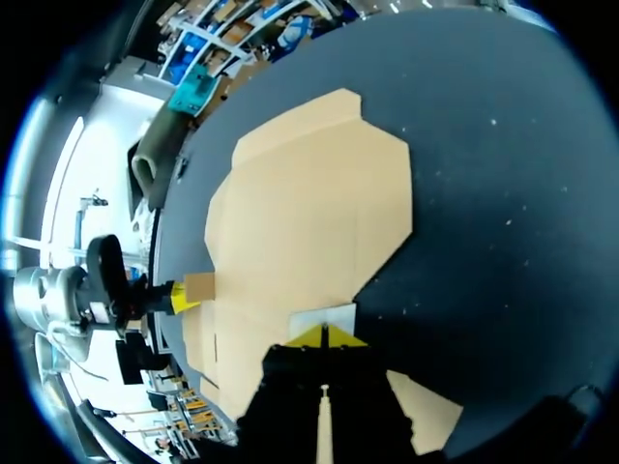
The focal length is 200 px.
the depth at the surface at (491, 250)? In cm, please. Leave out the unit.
8.0

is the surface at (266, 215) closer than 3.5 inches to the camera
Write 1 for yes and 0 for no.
0

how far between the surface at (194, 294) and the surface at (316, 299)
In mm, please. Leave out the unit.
170

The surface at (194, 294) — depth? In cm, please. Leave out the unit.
21.0

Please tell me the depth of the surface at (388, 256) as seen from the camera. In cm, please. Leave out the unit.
11.2

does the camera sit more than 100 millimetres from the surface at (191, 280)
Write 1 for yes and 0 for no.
1

